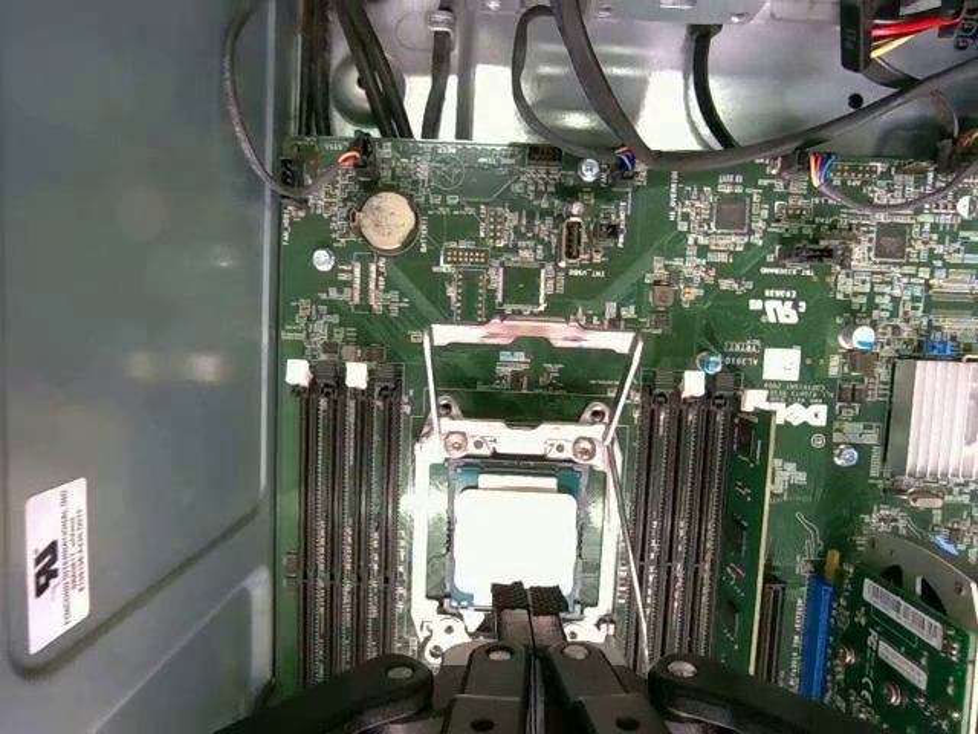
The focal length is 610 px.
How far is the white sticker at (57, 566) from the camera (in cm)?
12.4
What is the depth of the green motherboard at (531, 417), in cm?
22.5
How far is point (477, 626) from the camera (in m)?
0.23
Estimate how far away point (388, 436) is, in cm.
22.2
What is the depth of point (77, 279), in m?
0.12
